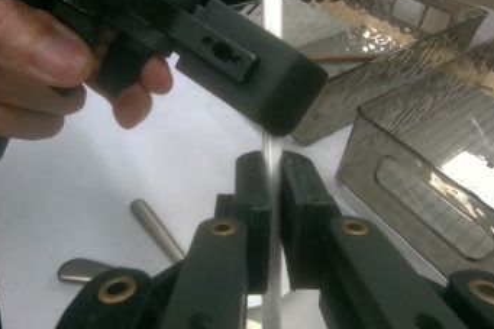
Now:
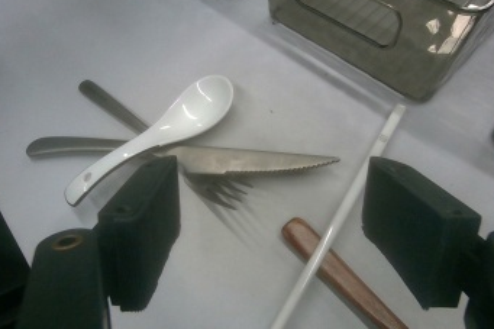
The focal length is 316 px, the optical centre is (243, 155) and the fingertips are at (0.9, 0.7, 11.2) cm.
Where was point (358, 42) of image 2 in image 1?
[437, 240]
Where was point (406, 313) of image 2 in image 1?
out of view
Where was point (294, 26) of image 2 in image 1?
[363, 197]
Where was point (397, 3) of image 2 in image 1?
out of view
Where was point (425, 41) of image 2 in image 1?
out of view
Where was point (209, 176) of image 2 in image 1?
out of view
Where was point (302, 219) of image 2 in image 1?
out of view
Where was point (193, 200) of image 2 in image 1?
out of view
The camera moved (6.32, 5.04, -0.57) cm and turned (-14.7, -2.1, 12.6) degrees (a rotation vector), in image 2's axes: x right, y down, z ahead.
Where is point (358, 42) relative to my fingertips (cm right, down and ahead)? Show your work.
Match in image 1: (437, 240)
Lens distortion: small
With the camera's turn undone = (437, 240) rotated by (14.7, 2.1, -12.6) degrees = (455, 113)
Disparity in x = 455 - 358 = 97 px
Pixels from centre = 455 - 243 = 212 px
Depth = (focal length · move right - pixels from centre · move ahead) / disparity = (316 · 6.32 - 212 · (-0.57)) / 97 = (1997.12 - (-120.84)) / 97 = 2117.96 / 97 = 21.8 cm
Right of the camera = (x - centre x) · depth / focal length = (358 - 243) · 21.8 / 316 = 7.9 cm
Down from the camera = (y - centre y) · depth / focal length = (42 - 155) · 21.8 / 316 = -7.8 cm
From the fingertips = (right, down, depth) - fingertips = (7.9, -7.8, 21.8) - (0.9, 0.7, 11.2) = (7.0, -8.5, 10.6) cm
If I closed now, would that point be between the fingertips? no
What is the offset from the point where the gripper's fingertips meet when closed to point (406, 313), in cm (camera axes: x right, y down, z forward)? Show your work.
Match in image 1: out of view, so can't triangulate
Depth by eye ≈ 16.3 cm
Right of the camera ≈ 8.5 cm
Down from the camera ≈ 8.3 cm
From the fingertips = (right, down, depth) - fingertips = (8.5, 8.3, 16.3) - (0.9, 0.7, 11.2) = (7.6, 7.6, 5.1) cm
If I closed now, would that point be between the fingertips? no
